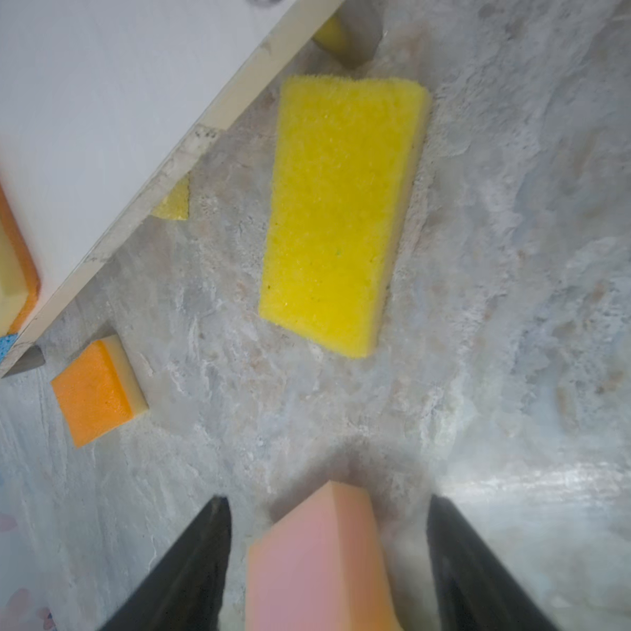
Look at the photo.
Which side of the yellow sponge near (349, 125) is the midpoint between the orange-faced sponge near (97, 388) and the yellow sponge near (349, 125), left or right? Left.
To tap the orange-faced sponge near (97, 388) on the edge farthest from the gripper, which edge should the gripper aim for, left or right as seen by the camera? Left.
